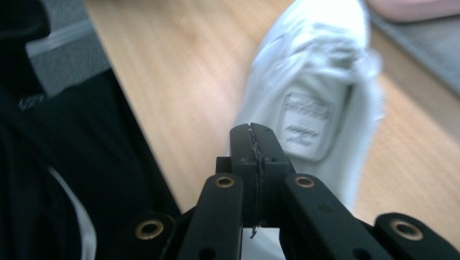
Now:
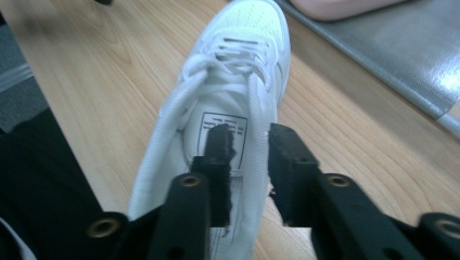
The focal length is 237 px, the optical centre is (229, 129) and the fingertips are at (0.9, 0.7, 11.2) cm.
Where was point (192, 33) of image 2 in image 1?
[259, 16]
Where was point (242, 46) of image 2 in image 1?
[333, 32]
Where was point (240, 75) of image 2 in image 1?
[332, 61]
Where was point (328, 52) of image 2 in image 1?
[396, 54]
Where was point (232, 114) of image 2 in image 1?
[320, 97]
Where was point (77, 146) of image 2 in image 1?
[142, 113]
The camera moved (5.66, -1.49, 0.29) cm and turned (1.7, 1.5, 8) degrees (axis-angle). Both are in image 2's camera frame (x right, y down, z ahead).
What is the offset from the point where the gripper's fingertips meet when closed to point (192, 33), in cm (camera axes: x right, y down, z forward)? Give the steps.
Same point in image 1: (259, 16)
Lens distortion: small
With the camera's turn undone = (259, 16) rotated by (-1.7, -1.5, -8) degrees = (237, 22)
Disparity in x = 237 - 192 = 45 px
Pixels from centre = 237 - 229 = 8 px
Depth = (focal length * move right - pixels from centre * move ahead) / disparity = (237 * 5.66 - 8 * 0.29) / 45 = (1341.42 - 2.32) / 45 = 1339.1 / 45 = 29.8 cm
Right of the camera ≈ -4.7 cm
Down from the camera ≈ -12.3 cm
Offset = (right, down, depth) - fingertips = (-4.7, -12.3, 29.8) - (0.9, 0.7, 11.2) = (-5.6, -13.0, 18.6) cm
Between the fingers? no
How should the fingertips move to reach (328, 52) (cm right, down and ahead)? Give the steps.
Same point in image 1: (396, 54)
Lens distortion: small
With the camera's turn undone = (396, 54) rotated by (-1.7, -1.5, -8) degrees = (374, 41)
Disparity in x = 374 - 328 = 46 px
Pixels from centre = 374 - 229 = 145 px
Depth = (focal length * move right - pixels from centre * move ahead) / disparity = (237 * 5.66 - 145 * 0.29) / 46 = (1341.42 - 42.05) / 46 = 1299.37 / 46 = 28.2 cm
Right of the camera = (x - centre x) * depth / focal length = (328 - 229) * 28.2 / 237 = 11.8 cm
Down from the camera = (y - centre y) * depth / focal length = (52 - 129) * 28.2 / 237 = -9.2 cm
Offset = (right, down, depth) - fingertips = (11.8, -9.2, 28.2) - (0.9, 0.7, 11.2) = (10.9, -9.9, 17.0) cm
Between the fingers? no
